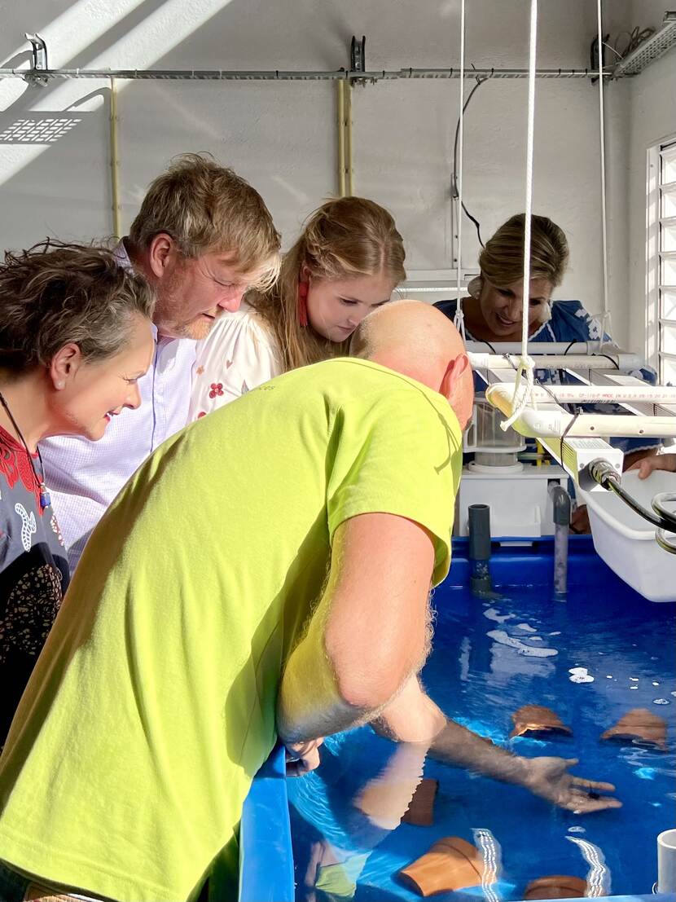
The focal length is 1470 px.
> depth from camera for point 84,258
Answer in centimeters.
182.7 centimeters.
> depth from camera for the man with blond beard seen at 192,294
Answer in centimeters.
217.6 centimeters.
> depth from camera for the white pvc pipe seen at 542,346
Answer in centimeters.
239.7 centimeters.
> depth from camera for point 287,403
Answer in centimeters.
151.6 centimeters.
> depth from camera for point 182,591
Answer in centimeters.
148.4 centimeters.
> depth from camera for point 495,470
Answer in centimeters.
313.6 centimeters.
